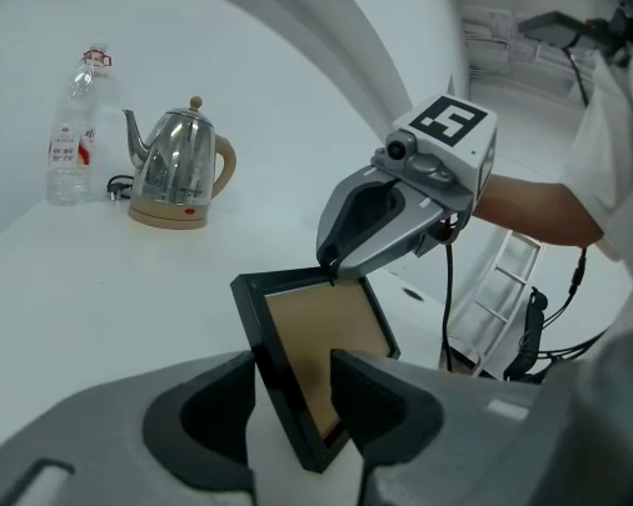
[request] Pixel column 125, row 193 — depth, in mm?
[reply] Estimated at 291 millimetres.
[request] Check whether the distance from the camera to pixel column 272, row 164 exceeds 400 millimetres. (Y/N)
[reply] Y.
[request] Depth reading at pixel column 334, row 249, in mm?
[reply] Approximately 160 millimetres.
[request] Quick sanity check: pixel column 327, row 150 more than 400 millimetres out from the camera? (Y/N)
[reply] Y.
